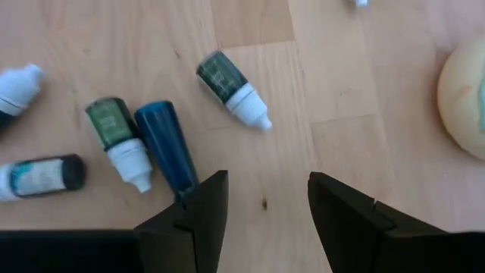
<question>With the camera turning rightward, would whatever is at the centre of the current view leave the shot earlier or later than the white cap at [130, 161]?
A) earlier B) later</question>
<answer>B</answer>
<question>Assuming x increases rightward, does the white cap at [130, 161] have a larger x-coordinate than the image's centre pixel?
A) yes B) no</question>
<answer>B</answer>
